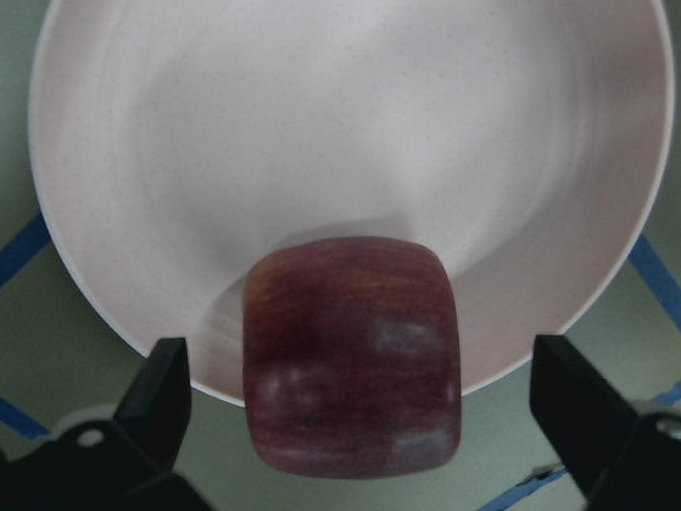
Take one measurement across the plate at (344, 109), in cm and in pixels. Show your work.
Real size ~ 19.4 cm
Edge pixels: (33, 165), (664, 165)
Size in the image = 664 - 33 = 631 px
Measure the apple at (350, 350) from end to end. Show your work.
Real size ~ 6.9 cm
Edge pixels: (349, 237), (353, 477)
Size in the image = sqrt((353 - 349)**2 + (477 - 237)**2) = 240 px
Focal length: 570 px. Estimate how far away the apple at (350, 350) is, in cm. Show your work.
Depth = focal length * real size / size in the image = 570 * 6.9 / 240 = 16.4 cm
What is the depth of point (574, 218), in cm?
20.3
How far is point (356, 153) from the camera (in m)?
0.201
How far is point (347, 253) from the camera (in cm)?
17.1
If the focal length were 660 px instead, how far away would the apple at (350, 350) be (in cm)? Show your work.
Depth = focal length * real size / size in the image = 660 * 6.9 / 240 = 19.0 cm
